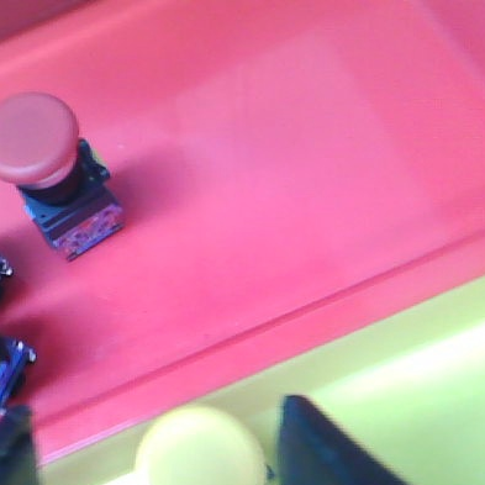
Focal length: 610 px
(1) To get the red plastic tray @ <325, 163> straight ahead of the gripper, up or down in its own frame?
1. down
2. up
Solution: 2
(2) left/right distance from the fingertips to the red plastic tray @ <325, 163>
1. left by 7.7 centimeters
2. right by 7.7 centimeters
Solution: 2
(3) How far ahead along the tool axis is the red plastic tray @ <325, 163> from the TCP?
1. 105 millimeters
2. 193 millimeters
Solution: 2
